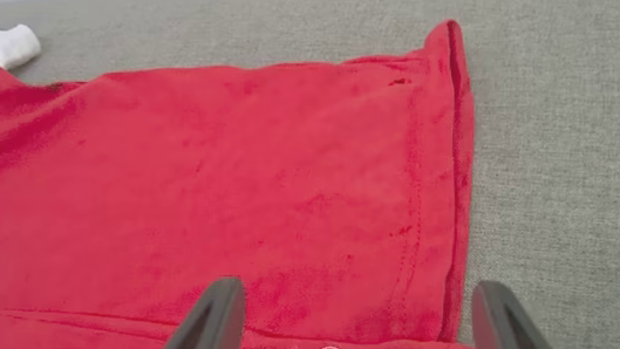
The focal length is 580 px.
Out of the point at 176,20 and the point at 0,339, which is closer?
the point at 0,339

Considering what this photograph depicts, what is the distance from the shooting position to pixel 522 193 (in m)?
0.209

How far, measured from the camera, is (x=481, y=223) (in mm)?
207

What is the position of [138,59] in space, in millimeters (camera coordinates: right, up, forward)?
(-93, 63, 329)

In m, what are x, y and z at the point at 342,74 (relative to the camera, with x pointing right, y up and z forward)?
(0.016, 0.046, 0.268)

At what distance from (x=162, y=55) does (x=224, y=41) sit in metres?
0.036

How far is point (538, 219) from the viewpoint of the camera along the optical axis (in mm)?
202

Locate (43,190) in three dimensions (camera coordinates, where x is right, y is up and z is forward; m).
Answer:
(-0.122, -0.008, 0.276)

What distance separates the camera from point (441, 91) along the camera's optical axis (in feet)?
0.771

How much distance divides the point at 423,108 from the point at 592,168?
0.227 feet

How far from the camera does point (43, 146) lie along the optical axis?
295 millimetres

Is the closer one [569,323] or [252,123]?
[569,323]

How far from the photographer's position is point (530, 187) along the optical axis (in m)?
0.211

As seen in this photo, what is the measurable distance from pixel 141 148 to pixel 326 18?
0.119 metres

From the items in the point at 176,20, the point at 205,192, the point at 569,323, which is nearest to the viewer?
the point at 569,323

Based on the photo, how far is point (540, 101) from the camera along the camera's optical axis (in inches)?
9.29

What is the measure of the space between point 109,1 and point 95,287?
230 millimetres

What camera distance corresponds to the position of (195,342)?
0.294 ft

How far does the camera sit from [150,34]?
345mm

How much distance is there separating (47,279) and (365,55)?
17.3cm

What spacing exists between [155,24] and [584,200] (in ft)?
0.862

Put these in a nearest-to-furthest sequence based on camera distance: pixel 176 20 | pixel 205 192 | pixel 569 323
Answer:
1. pixel 569 323
2. pixel 205 192
3. pixel 176 20

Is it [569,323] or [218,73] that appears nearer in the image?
[569,323]
